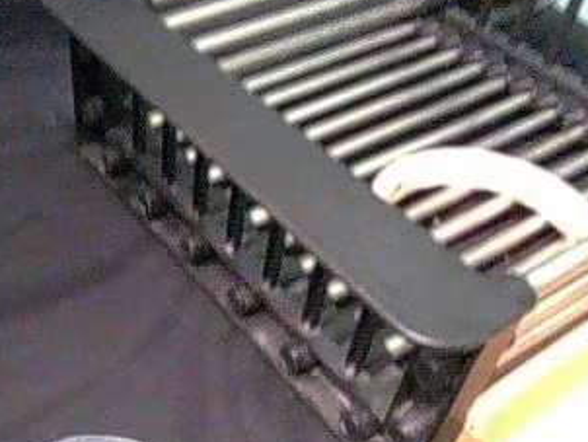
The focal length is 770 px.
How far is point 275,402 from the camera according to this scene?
0.875 ft

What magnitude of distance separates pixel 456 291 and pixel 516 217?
0.16 metres

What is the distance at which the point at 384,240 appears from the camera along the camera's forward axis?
20.5 cm

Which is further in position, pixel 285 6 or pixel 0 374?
pixel 285 6

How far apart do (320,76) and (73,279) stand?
0.17m

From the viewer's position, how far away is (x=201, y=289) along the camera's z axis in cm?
30.2

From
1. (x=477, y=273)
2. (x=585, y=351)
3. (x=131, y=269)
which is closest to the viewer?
(x=477, y=273)

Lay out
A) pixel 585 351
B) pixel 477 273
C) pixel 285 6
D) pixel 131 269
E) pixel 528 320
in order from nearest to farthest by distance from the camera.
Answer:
1. pixel 477 273
2. pixel 528 320
3. pixel 585 351
4. pixel 131 269
5. pixel 285 6

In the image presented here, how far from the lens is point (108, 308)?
11.36 inches

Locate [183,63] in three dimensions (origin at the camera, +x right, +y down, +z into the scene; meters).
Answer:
(-0.037, -0.052, 0.259)

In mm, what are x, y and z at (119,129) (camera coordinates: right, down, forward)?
(-78, -41, 341)

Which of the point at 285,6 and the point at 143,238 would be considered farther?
the point at 285,6

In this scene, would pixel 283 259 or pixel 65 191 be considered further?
pixel 65 191

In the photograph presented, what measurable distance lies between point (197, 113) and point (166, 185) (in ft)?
0.26

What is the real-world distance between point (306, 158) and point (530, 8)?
237 mm

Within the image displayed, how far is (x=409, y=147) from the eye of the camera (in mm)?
360

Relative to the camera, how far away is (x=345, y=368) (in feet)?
0.83

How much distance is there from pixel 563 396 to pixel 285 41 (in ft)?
0.70

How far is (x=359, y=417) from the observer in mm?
248

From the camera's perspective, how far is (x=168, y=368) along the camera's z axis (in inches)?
10.66

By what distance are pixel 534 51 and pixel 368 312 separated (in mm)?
245

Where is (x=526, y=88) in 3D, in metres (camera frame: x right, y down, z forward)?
(0.115, -0.065, 0.416)

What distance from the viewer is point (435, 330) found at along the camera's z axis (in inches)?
7.23
